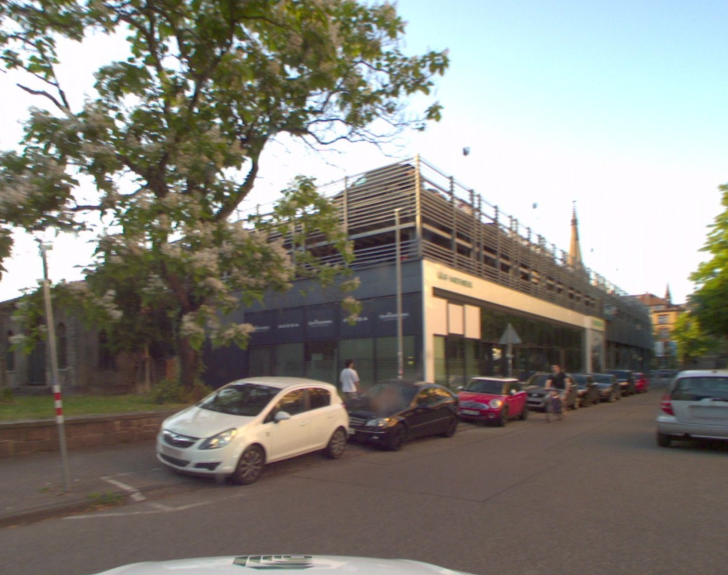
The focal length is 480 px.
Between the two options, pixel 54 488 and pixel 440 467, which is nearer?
pixel 54 488

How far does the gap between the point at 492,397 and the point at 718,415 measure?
570cm

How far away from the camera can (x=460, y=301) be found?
73.1ft

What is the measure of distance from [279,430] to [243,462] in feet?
2.81

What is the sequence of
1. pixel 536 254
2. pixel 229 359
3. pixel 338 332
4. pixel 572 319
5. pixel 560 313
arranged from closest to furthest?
pixel 338 332 < pixel 229 359 < pixel 536 254 < pixel 560 313 < pixel 572 319

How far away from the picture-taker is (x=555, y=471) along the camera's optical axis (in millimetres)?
7878

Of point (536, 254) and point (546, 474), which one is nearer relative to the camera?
point (546, 474)

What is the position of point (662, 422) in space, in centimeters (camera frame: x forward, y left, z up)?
(1089, -586, -278)

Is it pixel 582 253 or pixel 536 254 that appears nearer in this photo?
pixel 536 254

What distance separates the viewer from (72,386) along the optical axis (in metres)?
21.6

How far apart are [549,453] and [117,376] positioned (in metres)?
21.9

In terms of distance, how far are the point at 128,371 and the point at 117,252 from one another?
2064 centimetres

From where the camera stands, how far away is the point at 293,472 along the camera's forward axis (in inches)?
295

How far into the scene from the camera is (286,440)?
7.61 metres

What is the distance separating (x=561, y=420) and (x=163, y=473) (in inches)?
550

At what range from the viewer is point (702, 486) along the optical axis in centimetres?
721

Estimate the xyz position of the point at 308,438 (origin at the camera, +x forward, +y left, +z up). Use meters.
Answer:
(8.20, 0.99, -2.60)

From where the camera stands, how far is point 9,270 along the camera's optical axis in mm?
5502

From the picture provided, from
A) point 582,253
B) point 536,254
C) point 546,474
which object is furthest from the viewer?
point 582,253

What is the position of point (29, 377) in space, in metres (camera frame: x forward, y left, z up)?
(24.56, 19.42, -4.87)

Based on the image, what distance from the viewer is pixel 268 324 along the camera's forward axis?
22846mm

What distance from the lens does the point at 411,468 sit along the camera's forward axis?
25.9ft

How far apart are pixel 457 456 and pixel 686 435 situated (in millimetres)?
5233
